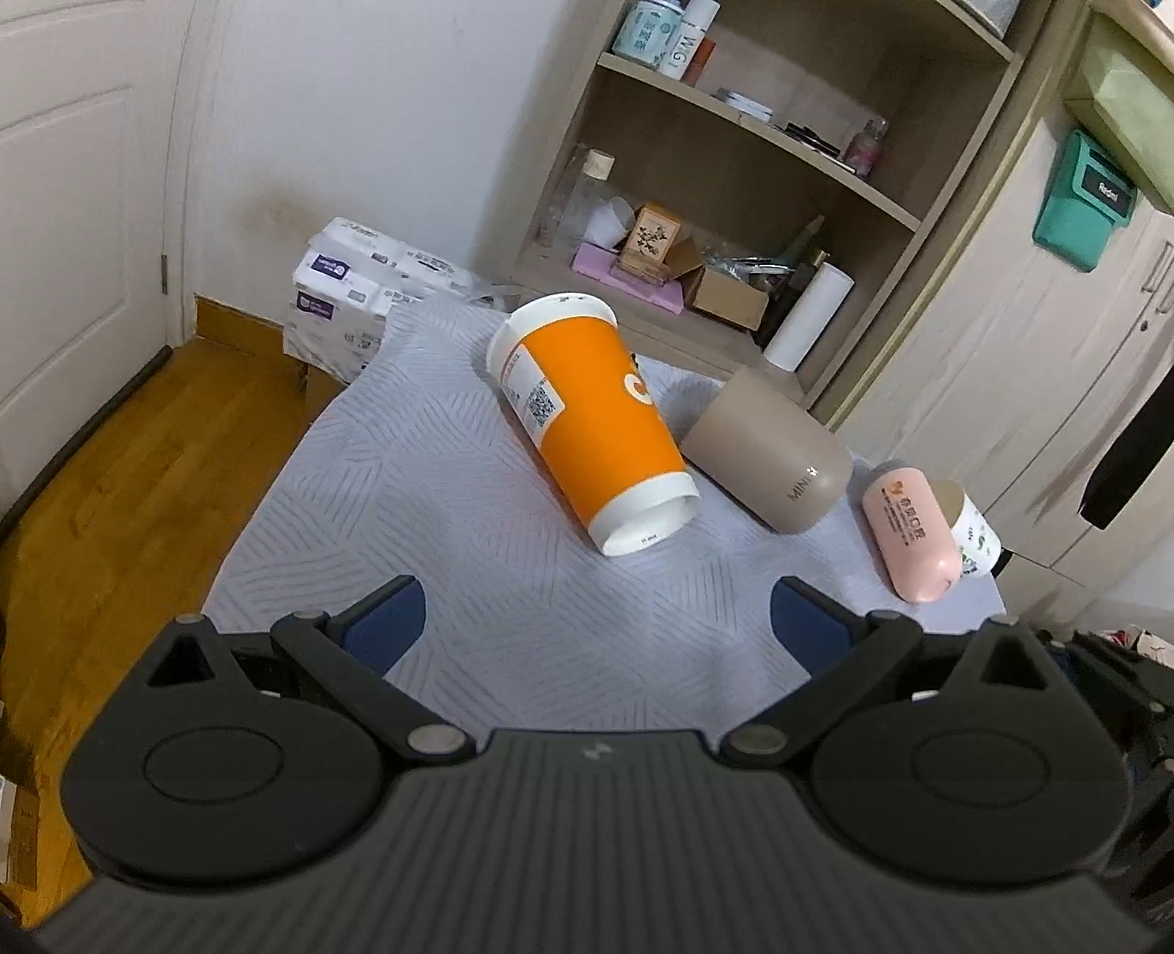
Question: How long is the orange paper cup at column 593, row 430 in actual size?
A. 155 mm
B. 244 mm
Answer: A

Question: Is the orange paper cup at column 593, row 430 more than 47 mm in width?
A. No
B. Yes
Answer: B

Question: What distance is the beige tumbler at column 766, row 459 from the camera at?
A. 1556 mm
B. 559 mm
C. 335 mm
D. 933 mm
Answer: C

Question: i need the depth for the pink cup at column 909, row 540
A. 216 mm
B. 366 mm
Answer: B

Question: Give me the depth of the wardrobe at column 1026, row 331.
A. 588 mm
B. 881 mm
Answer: A

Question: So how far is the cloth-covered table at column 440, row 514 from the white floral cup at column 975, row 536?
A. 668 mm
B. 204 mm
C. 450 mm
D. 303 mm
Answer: C

